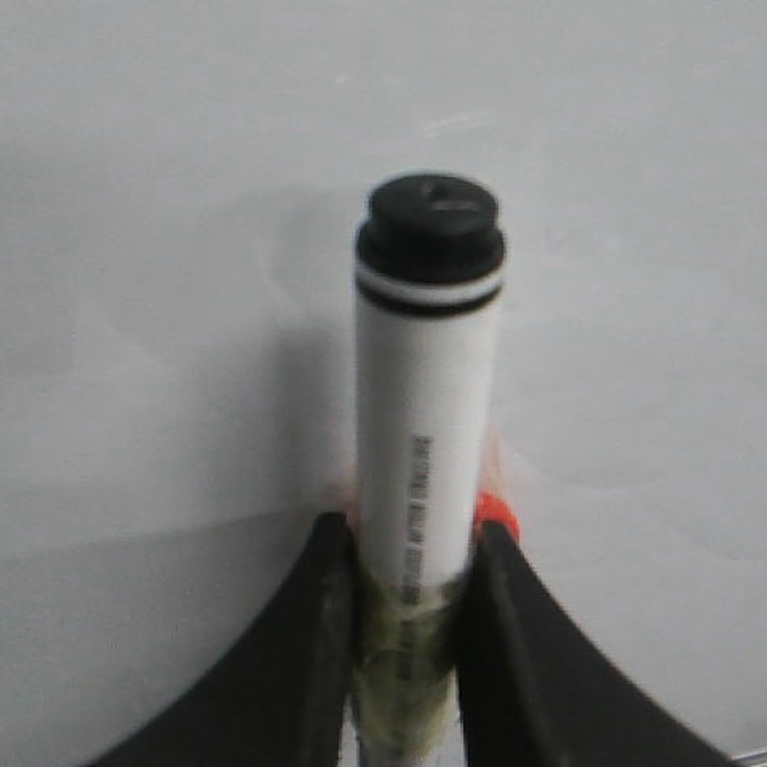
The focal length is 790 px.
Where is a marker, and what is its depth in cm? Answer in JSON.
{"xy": [432, 243], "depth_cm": 7.4}
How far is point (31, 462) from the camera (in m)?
0.118
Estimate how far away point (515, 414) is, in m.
0.139
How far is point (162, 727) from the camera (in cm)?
6.5
